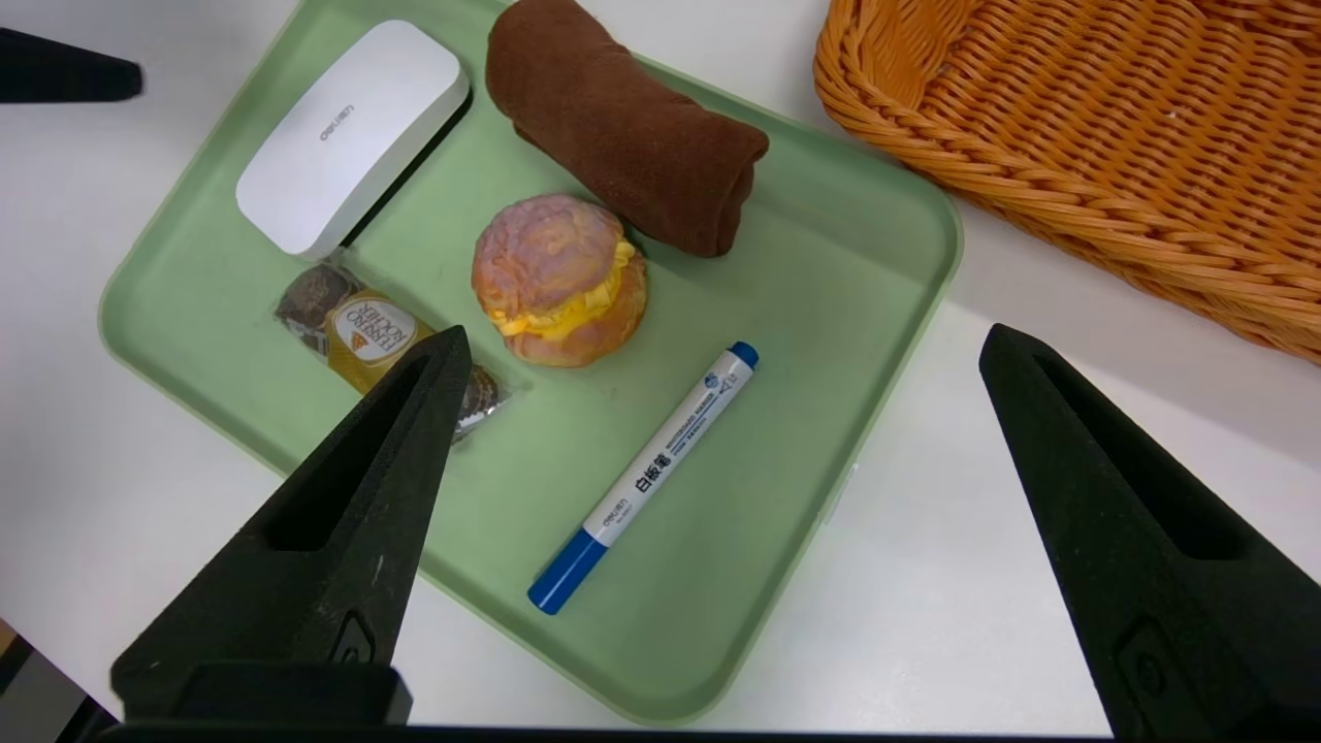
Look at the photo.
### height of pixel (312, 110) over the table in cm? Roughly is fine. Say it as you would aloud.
three centimetres

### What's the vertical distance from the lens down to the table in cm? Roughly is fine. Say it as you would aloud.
thirty-one centimetres

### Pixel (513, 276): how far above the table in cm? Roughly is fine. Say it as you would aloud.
five centimetres

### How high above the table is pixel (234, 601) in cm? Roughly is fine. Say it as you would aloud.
twenty-four centimetres

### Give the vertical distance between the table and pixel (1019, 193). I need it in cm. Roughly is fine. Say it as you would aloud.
nine centimetres

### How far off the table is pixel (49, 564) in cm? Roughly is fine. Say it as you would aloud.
zero centimetres

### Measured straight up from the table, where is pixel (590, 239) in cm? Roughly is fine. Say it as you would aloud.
five centimetres

